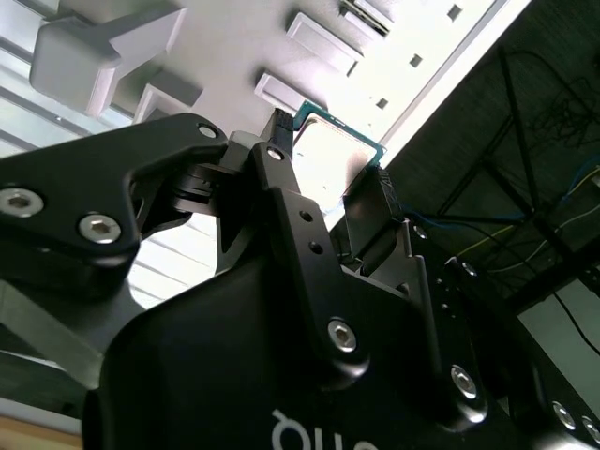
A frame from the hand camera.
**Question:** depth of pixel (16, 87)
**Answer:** 294 millimetres

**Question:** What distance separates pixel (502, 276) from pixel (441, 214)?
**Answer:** 466 millimetres

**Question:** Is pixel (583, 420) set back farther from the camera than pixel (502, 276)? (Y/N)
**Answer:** N

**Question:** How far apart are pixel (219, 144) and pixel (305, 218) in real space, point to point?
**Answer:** 35 millimetres

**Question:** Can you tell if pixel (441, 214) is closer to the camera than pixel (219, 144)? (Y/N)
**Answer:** N

